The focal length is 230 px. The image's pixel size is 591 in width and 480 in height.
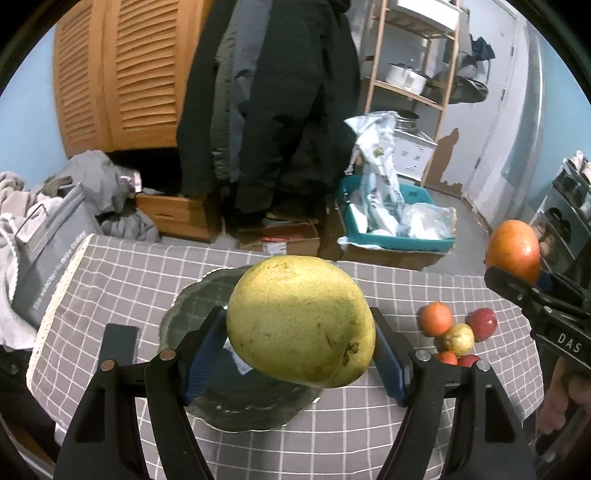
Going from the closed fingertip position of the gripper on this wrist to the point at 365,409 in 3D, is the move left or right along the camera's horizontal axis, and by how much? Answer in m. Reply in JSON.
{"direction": "right", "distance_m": 0.100}

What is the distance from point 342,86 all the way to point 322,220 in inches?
18.49

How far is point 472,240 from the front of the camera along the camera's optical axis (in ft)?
4.022

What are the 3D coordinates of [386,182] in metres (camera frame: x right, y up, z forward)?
(0.240, 0.173, 0.534)

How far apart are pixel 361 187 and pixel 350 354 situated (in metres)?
0.589

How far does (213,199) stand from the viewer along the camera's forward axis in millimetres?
808

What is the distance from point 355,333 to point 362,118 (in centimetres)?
51.5

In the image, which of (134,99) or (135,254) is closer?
(135,254)

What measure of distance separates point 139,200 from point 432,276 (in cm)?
101.7

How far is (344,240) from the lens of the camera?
1.881 ft

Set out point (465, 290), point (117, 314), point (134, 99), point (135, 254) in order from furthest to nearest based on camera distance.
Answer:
point (134, 99) > point (465, 290) > point (135, 254) > point (117, 314)

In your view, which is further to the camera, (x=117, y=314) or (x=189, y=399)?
(x=117, y=314)

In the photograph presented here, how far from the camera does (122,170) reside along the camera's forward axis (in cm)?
67.9

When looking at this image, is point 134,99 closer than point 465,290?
No

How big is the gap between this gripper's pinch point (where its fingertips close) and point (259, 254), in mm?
294

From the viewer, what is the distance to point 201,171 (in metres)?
0.562

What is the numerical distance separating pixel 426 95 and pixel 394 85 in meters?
0.195

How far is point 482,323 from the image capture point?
0.323 meters

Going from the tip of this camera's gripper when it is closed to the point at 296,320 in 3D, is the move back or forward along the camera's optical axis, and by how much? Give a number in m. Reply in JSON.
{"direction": "back", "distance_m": 0.054}

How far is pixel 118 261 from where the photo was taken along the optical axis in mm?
364

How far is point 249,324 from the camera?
81 mm

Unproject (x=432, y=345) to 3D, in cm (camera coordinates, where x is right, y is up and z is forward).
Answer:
(26.0, -18.1, 34.0)

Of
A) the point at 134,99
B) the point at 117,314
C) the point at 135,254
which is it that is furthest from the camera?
the point at 134,99

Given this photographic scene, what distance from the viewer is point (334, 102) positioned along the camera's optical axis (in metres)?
0.478

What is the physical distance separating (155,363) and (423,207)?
689 millimetres

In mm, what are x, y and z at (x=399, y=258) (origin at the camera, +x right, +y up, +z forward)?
(304, -27, 602)

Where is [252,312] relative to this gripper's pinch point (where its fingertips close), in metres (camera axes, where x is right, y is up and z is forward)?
(-0.016, 0.011, -0.047)
